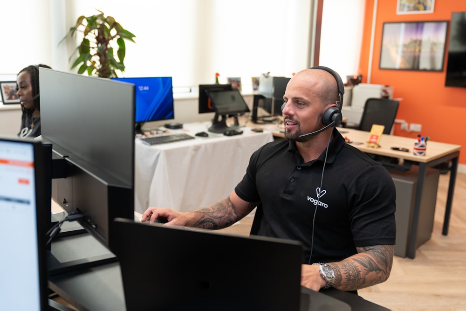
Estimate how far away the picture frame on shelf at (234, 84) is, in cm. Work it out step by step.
Edges: (227, 83), (241, 83)
Physical size ≈ 15.2 cm
Size in pixels = 241 − 227 = 14 px
Focal length ≈ 420 px
Depth = focal length × physical size ÷ size in pixels = 420 × 15.2 ÷ 14 = 456.0 cm
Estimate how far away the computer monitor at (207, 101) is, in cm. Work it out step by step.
Edges: (198, 89), (232, 89)
Physical size ≈ 30.7 cm
Size in pixels = 232 − 198 = 34 px
Depth = focal length × physical size ÷ size in pixels = 420 × 30.7 ÷ 34 = 379.2 cm
